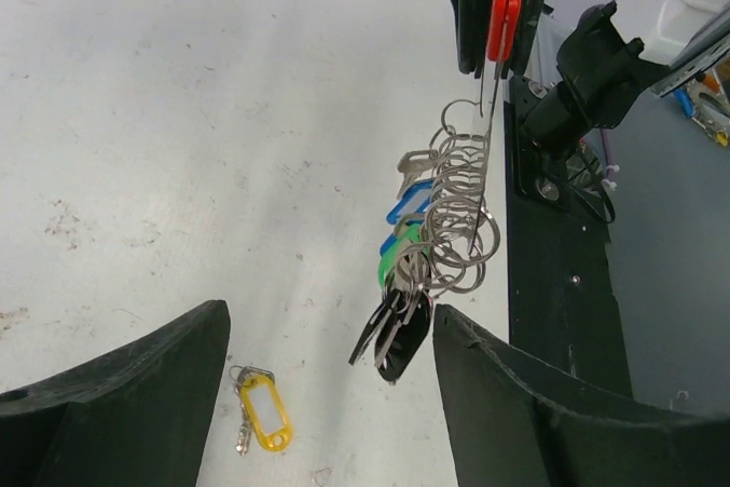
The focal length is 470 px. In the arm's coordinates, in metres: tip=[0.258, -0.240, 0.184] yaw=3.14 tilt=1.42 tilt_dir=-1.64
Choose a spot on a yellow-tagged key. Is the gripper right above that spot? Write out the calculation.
Yellow-tagged key: at (261, 398)
Going straight down, the gripper lands at: (235, 415)
Offset right in the image ≈ 0.015 m
Offset up in the image ≈ 0.011 m
Image right, in the arm's axes = (cos(yaw), sin(yaw)) = (cos(3.14), sin(3.14)) = (-1.000, 0.002)
Image up, in the arm's axes = (-sin(yaw), cos(yaw)) = (-0.002, -1.000)
Move = offset right · image right + offset up · image up = 0.015 · (-1.000, 0.002) + 0.011 · (-0.002, -1.000) = (-0.015, -0.011) m
Goal = tip + move = (0.258, -0.240) + (-0.015, -0.011) = (0.243, -0.251) m
Length of the move = √((-0.015)² + (-0.011)²) = 0.019 m
Lined up (within 0.02 m)? 0.019 < 0.02, so yes
